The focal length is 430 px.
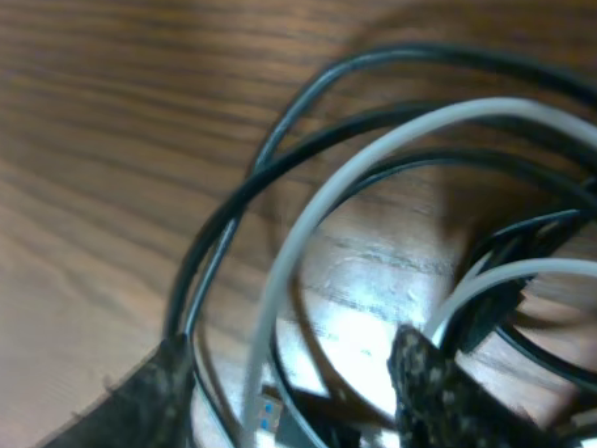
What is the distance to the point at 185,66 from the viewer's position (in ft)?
0.458

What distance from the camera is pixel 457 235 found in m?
0.120

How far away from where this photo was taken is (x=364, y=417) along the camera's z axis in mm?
143

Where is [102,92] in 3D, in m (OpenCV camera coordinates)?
(-0.073, -0.049, 0.154)

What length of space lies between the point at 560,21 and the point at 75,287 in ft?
0.638

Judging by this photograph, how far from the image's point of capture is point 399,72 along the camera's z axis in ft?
0.381

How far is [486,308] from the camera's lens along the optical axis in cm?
11.6

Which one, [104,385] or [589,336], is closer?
[589,336]

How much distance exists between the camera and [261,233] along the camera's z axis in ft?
0.468

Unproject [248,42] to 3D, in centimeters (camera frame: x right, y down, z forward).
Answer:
(-1.6, -5.6, 13.0)

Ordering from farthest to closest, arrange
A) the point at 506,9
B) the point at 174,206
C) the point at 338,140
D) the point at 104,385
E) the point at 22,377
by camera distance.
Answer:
the point at 22,377 → the point at 104,385 → the point at 174,206 → the point at 338,140 → the point at 506,9

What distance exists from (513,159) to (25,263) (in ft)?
0.663

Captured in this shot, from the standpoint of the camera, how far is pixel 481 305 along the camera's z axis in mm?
116

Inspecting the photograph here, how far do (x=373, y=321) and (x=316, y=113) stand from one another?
6.7cm

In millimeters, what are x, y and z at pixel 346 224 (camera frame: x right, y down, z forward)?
(14, 0, 131)

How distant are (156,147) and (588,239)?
0.135 meters

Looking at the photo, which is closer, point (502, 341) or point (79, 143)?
point (502, 341)

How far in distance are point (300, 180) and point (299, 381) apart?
7.1 centimetres

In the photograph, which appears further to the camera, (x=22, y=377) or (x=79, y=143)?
(x=22, y=377)

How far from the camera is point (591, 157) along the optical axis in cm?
10.3

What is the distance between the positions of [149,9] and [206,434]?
0.161 meters

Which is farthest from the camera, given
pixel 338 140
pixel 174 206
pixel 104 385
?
pixel 104 385

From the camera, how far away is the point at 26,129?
0.567 feet
